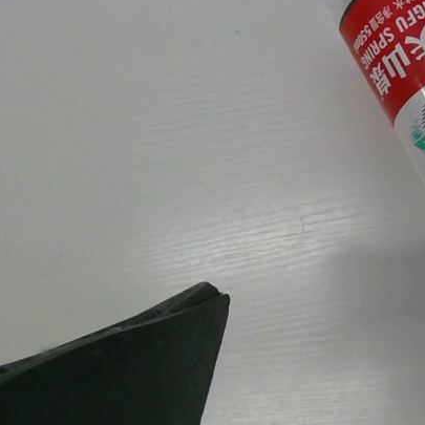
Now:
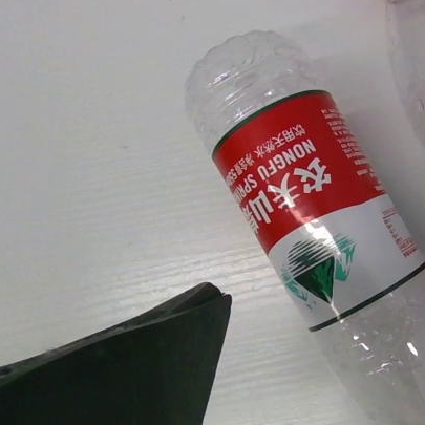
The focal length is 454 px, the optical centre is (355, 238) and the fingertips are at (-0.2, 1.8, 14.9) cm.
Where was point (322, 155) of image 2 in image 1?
out of view
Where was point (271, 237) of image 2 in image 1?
[404, 93]
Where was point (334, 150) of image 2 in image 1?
out of view
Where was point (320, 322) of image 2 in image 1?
out of view
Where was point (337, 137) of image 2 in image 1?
out of view
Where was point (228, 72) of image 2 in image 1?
out of view
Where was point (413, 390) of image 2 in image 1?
out of view
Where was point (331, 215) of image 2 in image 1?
out of view
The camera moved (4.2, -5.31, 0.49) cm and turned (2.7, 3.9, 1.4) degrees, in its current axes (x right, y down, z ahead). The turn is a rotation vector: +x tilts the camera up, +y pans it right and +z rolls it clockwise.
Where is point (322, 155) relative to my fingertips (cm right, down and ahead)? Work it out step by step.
Same point in image 1: out of view, so can't triangulate
Depth ≈ 18.7 cm
Right of the camera = (x - centre x) * depth / focal length = (322 - 355) * 18.7 / 454 = -1.4 cm
Down from the camera = (y - centre y) * depth / focal length = (155 - 238) * 18.7 / 454 = -3.4 cm
From the fingertips = (right, down, depth) - fingertips = (-1.4, -3.4, 18.7) - (-0.2, 1.8, 14.9) = (-1.2, -5.2, 3.8) cm
Between the fingers? no
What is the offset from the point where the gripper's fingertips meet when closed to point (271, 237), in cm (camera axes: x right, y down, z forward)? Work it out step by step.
Same point in image 1: (404, 93)
Lens distortion: small
Without the rotation = (404, 93) rotated by (-2.7, -3.9, -1.4) degrees = (369, 116)
Parallax in y = 116 - 237 = -121 px
Pixels from centre = 116 - 238 = -122 px
Depth = (focal length * move down - pixels from centre * move ahead) / parallax = (454 * (-5.31) - (-122) * 0.49) / (-121) = (-2410.74 - (-59.78)) / (-121) = -2350.96 / (-121) = 19.4 cm
Right of the camera = (x - centre x) * depth / focal length = (271 - 355) * 19.4 / 454 = -3.6 cm
Down from the camera = (y - centre y) * depth / focal length = (237 - 238) * 19.4 / 454 = 0.0 cm
From the fingertips = (right, down, depth) - fingertips = (-3.6, 0.0, 19.4) - (-0.2, 1.8, 14.9) = (-3.4, -1.8, 4.5) cm
Between the fingers? no
